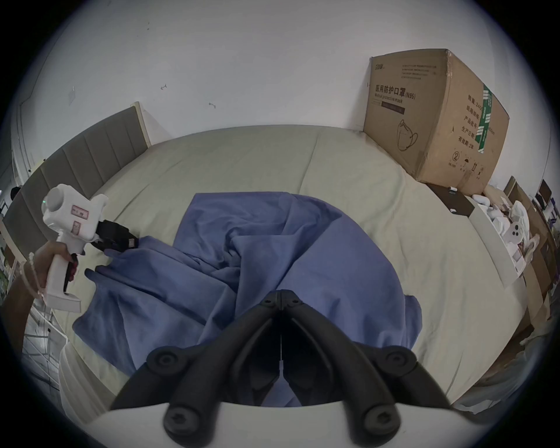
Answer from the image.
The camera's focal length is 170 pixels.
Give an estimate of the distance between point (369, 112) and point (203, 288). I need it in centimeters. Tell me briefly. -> Around 108.9 cm.
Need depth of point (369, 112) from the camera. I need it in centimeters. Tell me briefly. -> About 71.7 cm.
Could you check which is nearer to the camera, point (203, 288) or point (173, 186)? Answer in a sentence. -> Point (203, 288) is in front.
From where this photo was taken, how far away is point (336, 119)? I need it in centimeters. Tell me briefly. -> Roughly 83.5 cm from the viewpoint.
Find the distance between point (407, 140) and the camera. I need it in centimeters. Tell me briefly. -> Roughly 45.7 cm from the viewpoint.
